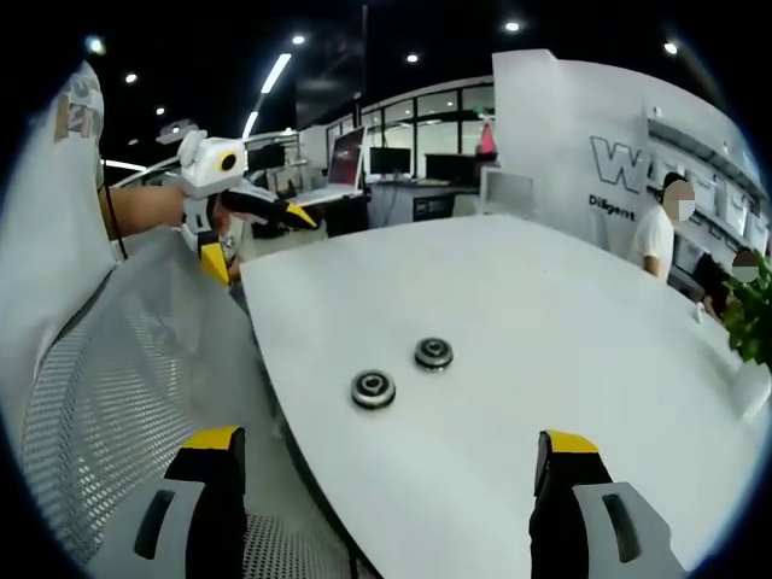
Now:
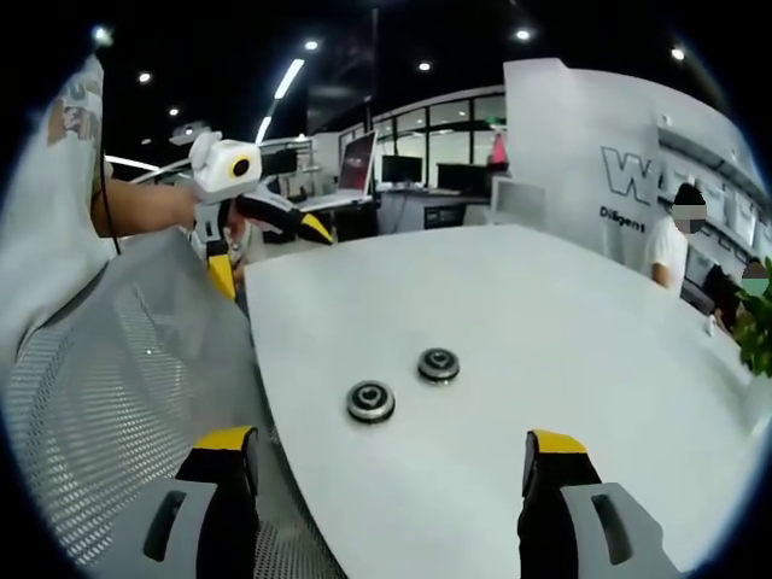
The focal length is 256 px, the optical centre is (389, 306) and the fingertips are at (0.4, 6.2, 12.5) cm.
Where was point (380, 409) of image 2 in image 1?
[382, 396]
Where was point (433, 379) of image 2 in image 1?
[429, 366]
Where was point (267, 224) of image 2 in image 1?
[252, 216]
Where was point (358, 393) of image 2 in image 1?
[362, 382]
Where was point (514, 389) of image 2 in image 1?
[506, 376]
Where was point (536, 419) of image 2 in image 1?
[532, 409]
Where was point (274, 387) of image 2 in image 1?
[280, 380]
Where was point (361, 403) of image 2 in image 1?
[364, 390]
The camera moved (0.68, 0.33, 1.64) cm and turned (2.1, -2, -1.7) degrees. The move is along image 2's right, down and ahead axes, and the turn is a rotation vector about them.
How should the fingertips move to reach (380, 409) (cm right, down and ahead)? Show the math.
Match in image 1: (382, 396)
Lens distortion: small
Without the rotation = (382, 396) rotated by (-2.1, 2, 1.7) degrees = (388, 407)
Shift in x = 388 - 380 = 8 px, too small to triangulate
Estimated depth: about 20.0 cm
Right of the camera: about -0.8 cm
Down from the camera: about 8.6 cm
Offset = (right, down, depth) - fingertips = (-0.8, 8.6, 20.0) - (0.4, 6.2, 12.5) = (-1.2, 2.4, 7.5) cm
Is that point where the fingertips would close? no
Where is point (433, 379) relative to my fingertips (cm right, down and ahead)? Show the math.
Match in image 1: (429, 366)
Lens distortion: small
Without the rotation = (429, 366) rotated by (-2.1, 2, 1.7) degrees = (437, 378)
Shift in x = 437 - 433 = 4 px, too small to triangulate
Estimated depth: about 24.3 cm
Right of the camera: about 4.4 cm
Down from the camera: about 7.2 cm
Offset = (right, down, depth) - fingertips = (4.4, 7.2, 24.3) - (0.4, 6.2, 12.5) = (4.0, 1.0, 11.8) cm
Is that point where the fingertips would close? no
